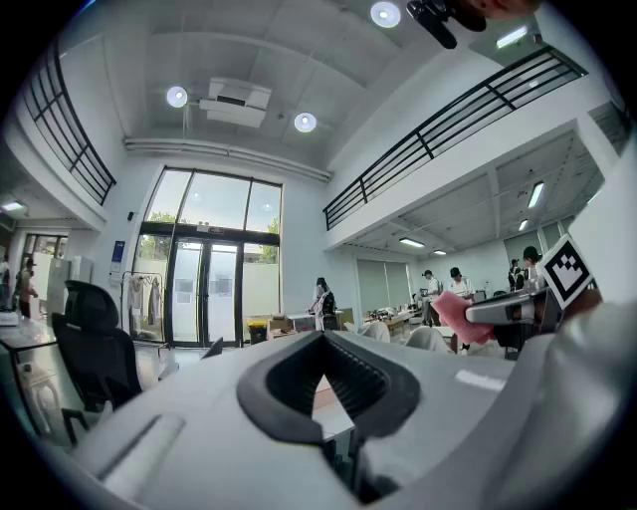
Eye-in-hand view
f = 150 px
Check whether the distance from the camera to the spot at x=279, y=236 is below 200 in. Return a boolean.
true

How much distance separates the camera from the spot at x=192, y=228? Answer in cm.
I'd say 274.1 cm.

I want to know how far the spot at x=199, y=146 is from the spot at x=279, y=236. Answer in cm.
I'd say 310.6 cm.

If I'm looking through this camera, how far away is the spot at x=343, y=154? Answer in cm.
It's roughly 361.6 cm from the lens.

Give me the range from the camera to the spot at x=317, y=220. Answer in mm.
4146 mm from the camera.

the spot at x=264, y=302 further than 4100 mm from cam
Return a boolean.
false

